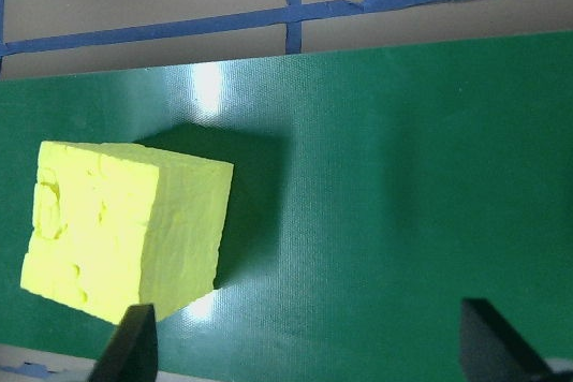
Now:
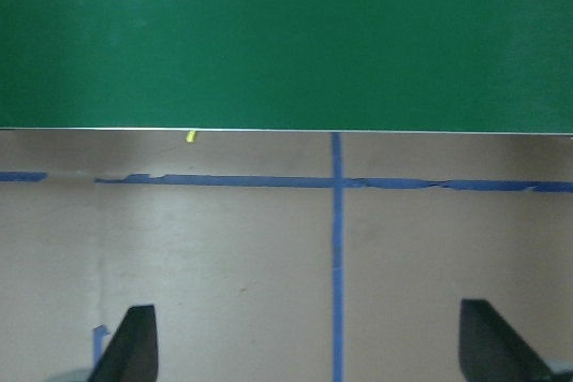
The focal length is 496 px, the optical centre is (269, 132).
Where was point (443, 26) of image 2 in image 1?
[450, 192]
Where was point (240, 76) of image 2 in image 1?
hidden
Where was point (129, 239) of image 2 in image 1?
out of view
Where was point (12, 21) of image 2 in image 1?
out of view
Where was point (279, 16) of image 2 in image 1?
hidden
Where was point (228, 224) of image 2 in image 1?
out of view
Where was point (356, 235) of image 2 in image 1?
out of view
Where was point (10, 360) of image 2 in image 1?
out of view
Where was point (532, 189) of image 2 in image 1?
out of view
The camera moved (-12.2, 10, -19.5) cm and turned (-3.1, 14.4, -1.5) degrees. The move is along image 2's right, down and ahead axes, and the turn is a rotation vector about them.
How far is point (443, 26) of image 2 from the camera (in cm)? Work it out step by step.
Match in image 1: (450, 192)
Lens distortion: small
With the camera's turn undone = (450, 192) rotated by (3.1, -14.4, 1.5) degrees = (316, 165)
Disparity in y = 165 - 26 = 139 px
Pixels from centre = 165 - 132 = 33 px
Depth = (focal length · move down - pixels from centre · move ahead) / disparity = (496 · 10 - 33 · (-19.5)) / 139 = (4960 - (-643.5)) / 139 = 5603.5 / 139 = 40.3 cm
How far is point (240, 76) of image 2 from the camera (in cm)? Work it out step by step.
Match in image 1: hidden, so can't triangulate
Depth ≈ 42.0 cm
